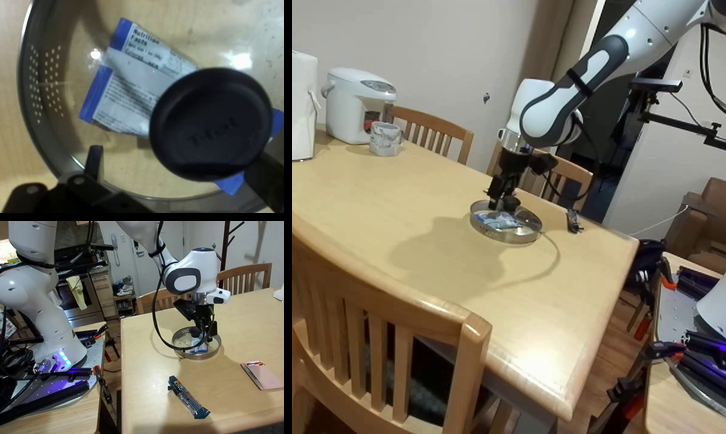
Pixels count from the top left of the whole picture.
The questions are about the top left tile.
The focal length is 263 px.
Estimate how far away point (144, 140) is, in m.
0.206
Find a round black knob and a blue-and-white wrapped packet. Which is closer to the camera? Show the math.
Round black knob: pixel (211, 122), depth ≈ 12.1 cm
Blue-and-white wrapped packet: pixel (132, 83), depth ≈ 17.2 cm
Depths: 12.1 < 17.2
Closer to the camera: round black knob
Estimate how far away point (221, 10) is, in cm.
17.1
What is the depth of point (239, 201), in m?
0.217
